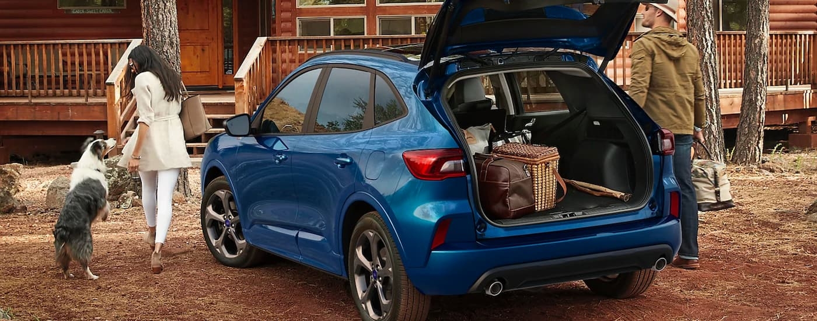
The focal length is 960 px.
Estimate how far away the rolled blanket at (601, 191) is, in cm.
534.4
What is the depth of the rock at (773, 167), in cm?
1314.1
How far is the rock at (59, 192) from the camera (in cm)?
1071.9
